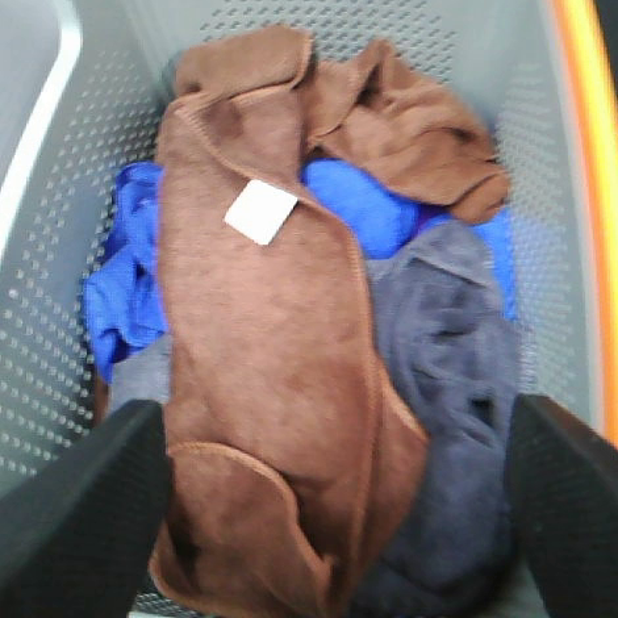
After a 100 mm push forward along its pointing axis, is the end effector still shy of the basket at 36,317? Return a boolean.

true

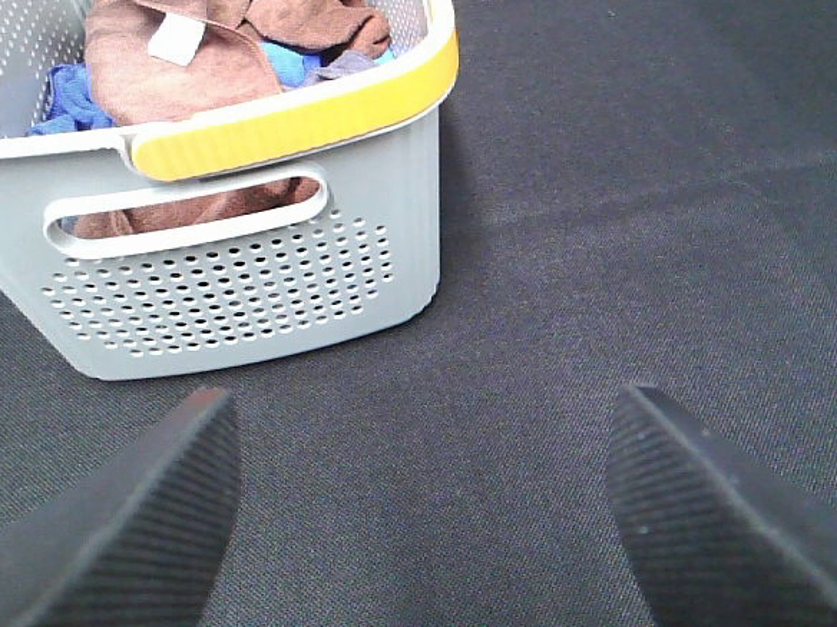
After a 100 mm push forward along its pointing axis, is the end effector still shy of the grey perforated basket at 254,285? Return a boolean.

true

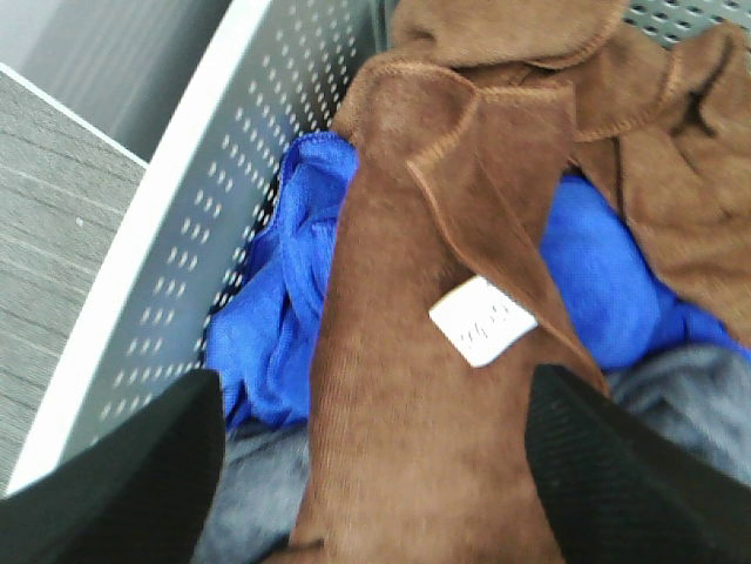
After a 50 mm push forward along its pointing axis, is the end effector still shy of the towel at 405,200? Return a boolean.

true

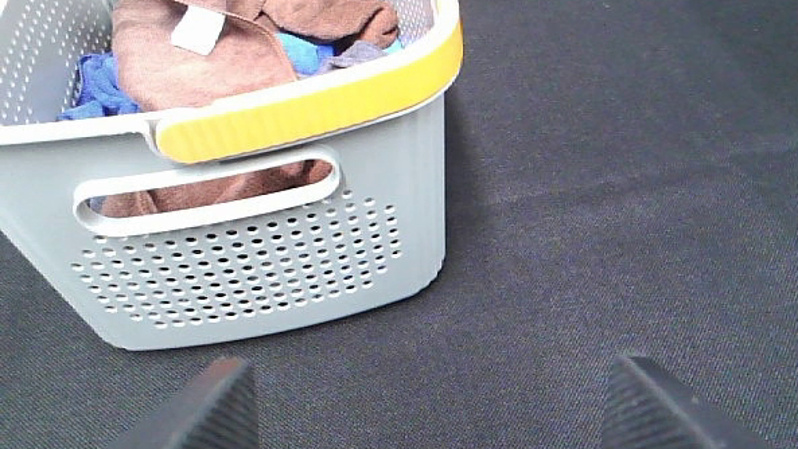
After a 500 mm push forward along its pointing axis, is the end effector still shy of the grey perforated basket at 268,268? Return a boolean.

false

